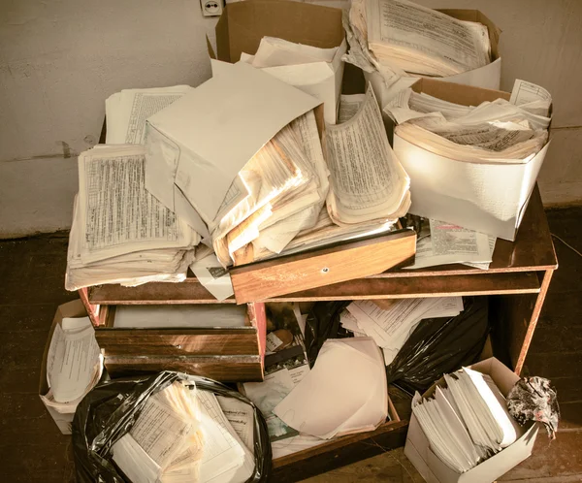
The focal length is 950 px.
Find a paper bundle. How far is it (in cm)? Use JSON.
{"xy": [473, 127], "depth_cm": 184.3}
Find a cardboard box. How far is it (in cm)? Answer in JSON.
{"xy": [468, 179], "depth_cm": 181.3}
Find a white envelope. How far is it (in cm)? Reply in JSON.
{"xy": [215, 139], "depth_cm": 179.5}
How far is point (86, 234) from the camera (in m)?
1.86
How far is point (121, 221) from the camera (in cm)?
186.9
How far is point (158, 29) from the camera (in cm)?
220.7
